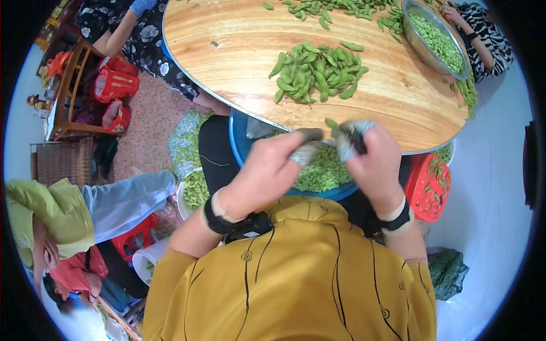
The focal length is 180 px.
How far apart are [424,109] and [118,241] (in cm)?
161.2

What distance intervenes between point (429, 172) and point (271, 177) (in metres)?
0.774

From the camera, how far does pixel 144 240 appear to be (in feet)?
3.319

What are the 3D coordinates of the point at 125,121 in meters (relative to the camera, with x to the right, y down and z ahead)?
(-1.293, -0.389, 1.117)

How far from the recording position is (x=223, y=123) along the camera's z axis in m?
0.496

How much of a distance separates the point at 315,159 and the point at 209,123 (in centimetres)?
32.8

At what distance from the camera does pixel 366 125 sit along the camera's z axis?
181 mm

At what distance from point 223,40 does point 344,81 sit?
261mm

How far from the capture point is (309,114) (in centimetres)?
28.8

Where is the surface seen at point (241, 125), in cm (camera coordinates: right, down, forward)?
(-8.2, -11.2, 47.5)

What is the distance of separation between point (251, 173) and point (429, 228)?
252.4 cm

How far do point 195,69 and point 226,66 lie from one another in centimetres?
7.1

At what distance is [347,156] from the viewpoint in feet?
0.685

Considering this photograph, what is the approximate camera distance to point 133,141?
3.816 feet

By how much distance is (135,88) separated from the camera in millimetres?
1100

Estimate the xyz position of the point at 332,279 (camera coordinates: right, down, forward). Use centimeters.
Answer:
(7.3, 13.3, 16.5)

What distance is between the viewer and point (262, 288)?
15.0 cm

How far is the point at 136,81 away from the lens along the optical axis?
1.102 m
